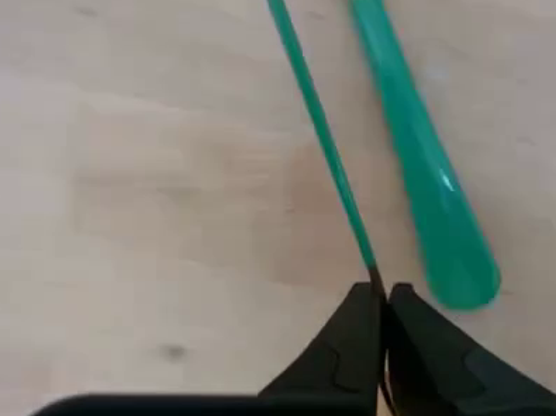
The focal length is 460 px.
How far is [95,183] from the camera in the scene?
6.16 inches

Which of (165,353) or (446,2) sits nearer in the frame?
(446,2)

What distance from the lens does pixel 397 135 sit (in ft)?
0.427

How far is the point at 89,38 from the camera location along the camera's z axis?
148 millimetres

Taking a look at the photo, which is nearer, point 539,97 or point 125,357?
point 539,97

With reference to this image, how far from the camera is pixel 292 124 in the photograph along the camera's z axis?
0.139 m

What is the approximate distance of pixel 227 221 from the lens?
14.9cm

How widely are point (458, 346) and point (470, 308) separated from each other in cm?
7.5

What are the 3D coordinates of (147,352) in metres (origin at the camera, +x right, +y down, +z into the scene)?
(-0.045, 0.050, 0.164)

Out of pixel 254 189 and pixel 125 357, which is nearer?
pixel 254 189

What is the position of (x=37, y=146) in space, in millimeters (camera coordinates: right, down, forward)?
(-77, -20, 158)

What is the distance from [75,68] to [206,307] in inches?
3.38

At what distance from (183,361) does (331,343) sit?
0.342 ft

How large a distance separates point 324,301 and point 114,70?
9.7 cm

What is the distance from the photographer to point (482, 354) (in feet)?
0.215

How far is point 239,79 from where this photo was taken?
14.0 centimetres

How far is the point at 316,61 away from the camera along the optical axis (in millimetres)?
134
